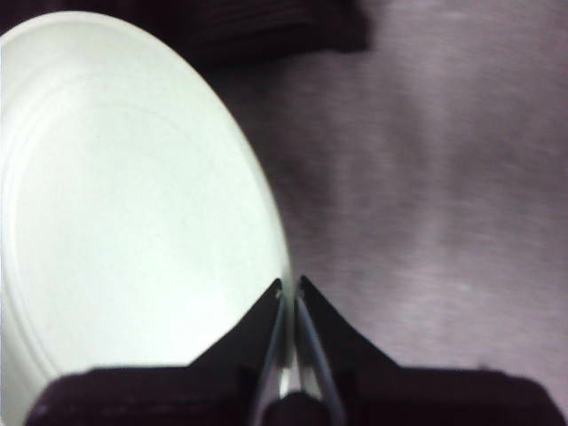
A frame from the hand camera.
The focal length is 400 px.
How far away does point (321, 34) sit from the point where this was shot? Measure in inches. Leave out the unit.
7.2
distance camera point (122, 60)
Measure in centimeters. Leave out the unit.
16.7
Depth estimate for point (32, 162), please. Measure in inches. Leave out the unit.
7.8
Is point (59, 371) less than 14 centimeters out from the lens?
no
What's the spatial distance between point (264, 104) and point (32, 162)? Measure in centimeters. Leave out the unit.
12.0
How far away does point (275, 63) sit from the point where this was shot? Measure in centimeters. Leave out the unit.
21.4
